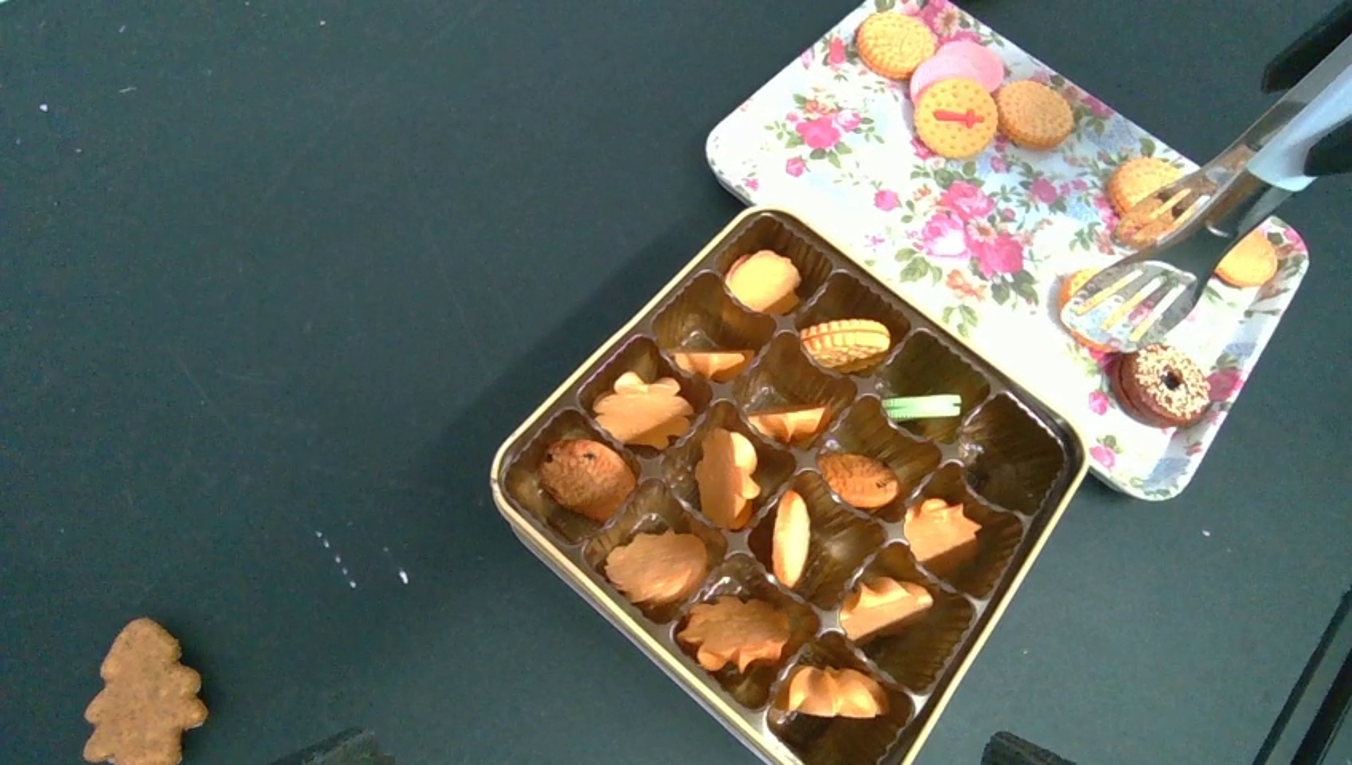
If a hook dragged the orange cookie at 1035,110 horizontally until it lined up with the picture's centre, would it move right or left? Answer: Left.
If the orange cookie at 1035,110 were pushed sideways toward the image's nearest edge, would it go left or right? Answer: Right.
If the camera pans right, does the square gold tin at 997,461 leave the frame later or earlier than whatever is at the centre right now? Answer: Later.
